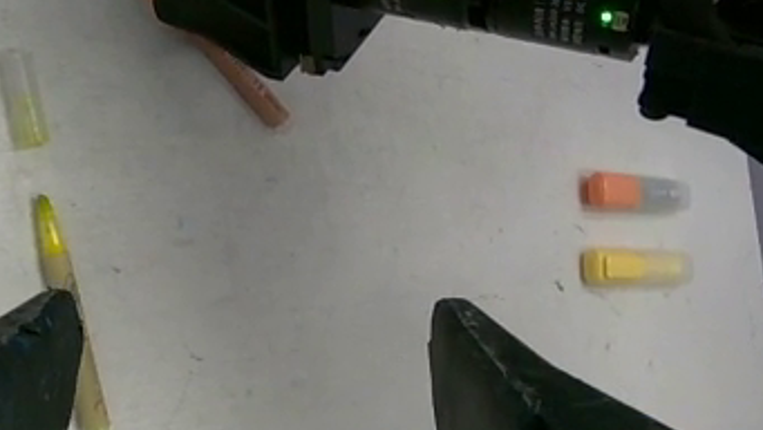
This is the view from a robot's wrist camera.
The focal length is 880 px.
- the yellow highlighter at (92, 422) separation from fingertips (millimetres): 242
